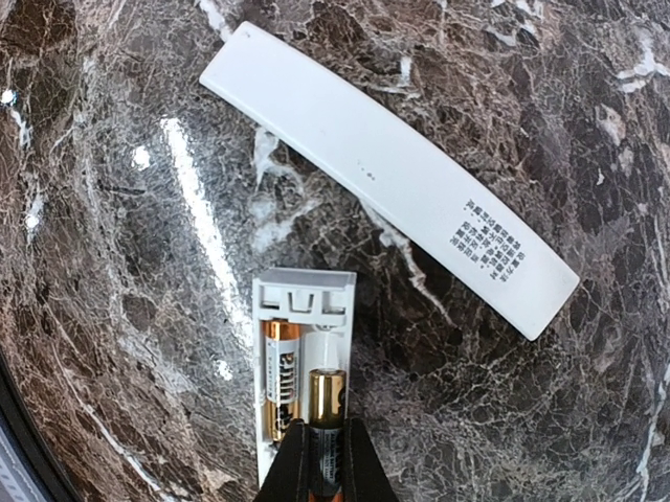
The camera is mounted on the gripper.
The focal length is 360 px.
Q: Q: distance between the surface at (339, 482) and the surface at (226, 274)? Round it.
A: approx 8 cm
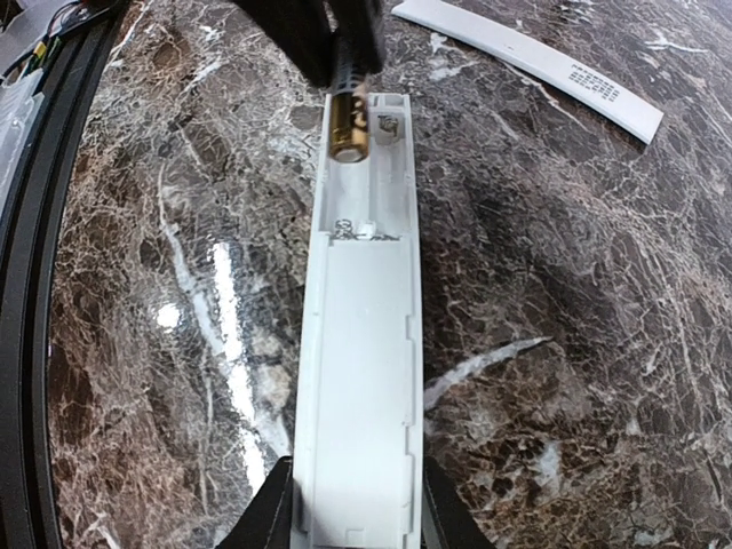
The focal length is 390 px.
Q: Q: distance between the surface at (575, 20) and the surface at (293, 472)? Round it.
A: approx 27 cm
